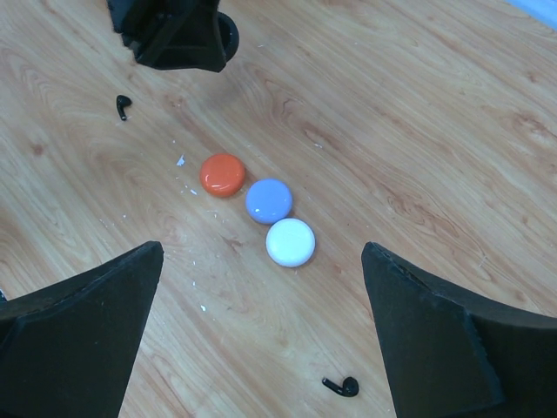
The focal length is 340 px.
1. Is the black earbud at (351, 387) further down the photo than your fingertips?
Yes.
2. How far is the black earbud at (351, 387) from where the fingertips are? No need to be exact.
It's 224mm.
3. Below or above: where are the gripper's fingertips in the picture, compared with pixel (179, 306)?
In the picture, the gripper's fingertips are above pixel (179, 306).
